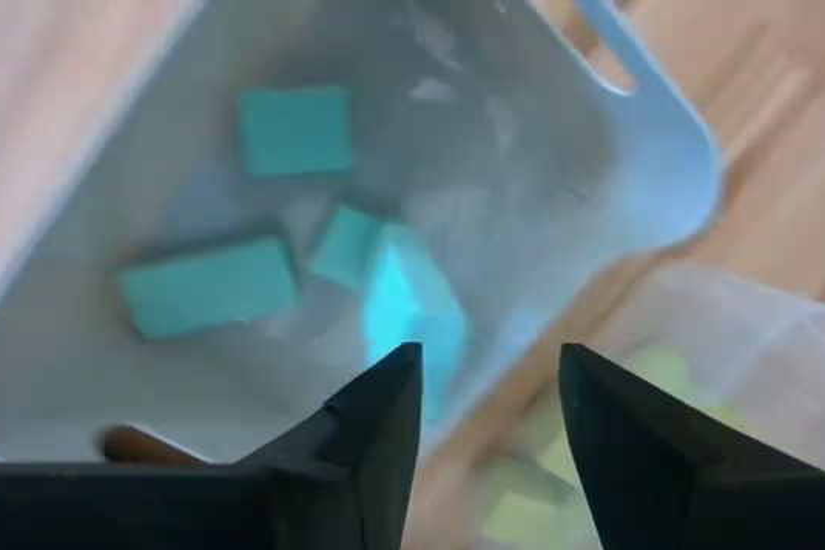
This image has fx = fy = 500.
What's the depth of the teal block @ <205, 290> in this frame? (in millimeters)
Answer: ~190 millimeters
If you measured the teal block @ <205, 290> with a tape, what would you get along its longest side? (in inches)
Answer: ~2.4 inches
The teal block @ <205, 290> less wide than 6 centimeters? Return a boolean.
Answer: true
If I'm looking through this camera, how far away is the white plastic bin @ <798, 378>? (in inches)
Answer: ~11.6 inches
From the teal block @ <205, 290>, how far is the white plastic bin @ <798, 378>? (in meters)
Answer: ~0.321 meters
